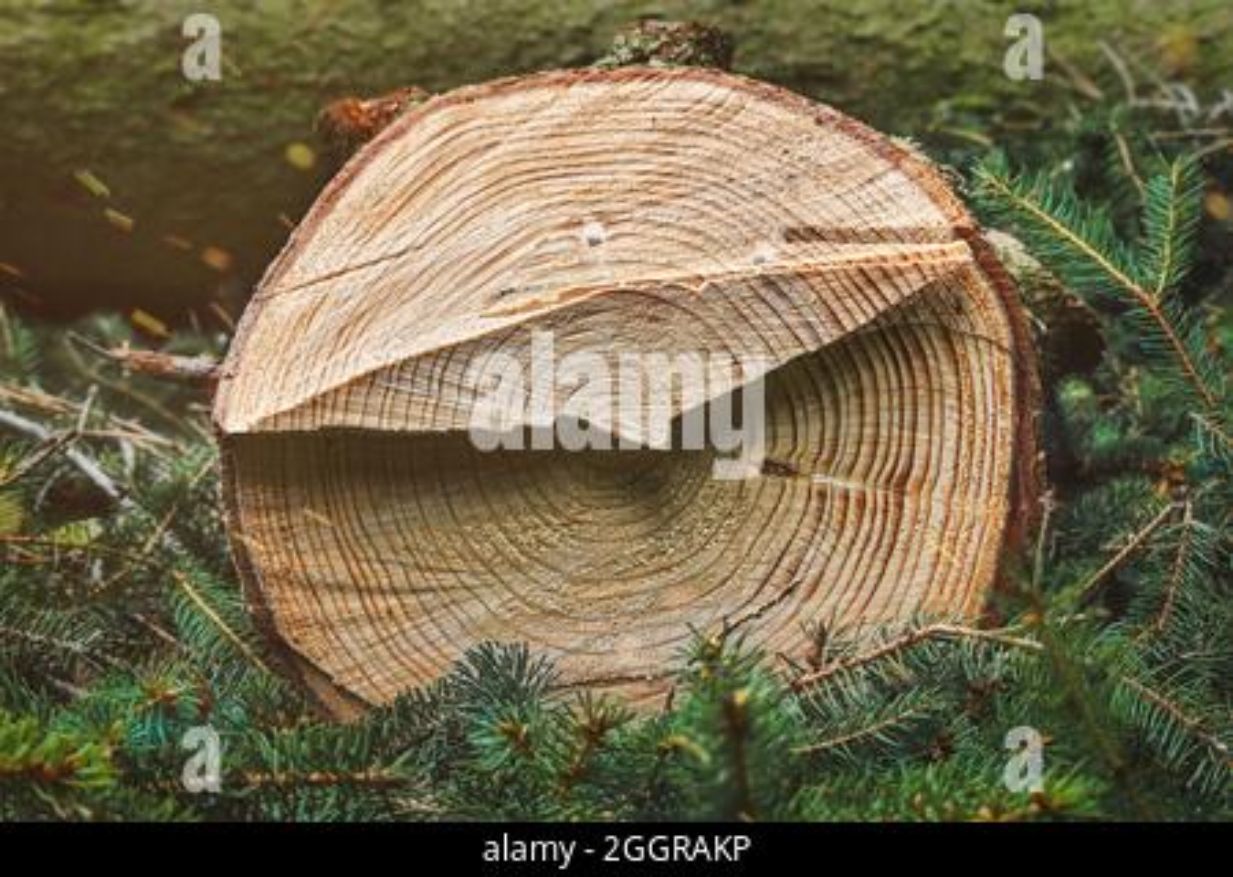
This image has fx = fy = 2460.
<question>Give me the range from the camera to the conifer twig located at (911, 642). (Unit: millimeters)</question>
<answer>1252 mm</answer>
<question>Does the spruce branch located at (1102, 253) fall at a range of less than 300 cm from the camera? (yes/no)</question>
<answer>Yes</answer>
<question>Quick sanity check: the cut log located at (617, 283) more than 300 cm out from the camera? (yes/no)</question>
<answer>No</answer>
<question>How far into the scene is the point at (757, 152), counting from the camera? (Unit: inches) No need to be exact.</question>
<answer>53 in</answer>
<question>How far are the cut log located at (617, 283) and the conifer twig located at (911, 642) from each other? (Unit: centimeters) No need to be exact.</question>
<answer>25 cm</answer>
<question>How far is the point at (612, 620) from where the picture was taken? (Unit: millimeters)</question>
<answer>1368 mm</answer>
